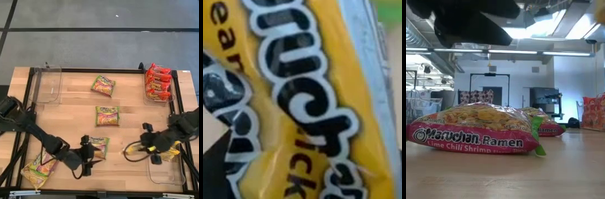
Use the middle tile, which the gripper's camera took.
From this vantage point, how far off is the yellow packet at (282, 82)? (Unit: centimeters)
Its depth is about 6.7 centimeters.
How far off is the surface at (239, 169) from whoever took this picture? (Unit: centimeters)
I'd estimate 7.0 centimeters.
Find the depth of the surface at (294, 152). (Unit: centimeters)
The surface at (294, 152) sits about 6.9 centimeters away.
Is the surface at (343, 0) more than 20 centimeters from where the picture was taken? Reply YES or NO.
NO
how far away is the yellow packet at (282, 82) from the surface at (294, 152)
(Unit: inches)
It comes to 0.5 inches.
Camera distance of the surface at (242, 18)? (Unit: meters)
Its depth is about 0.068 meters.
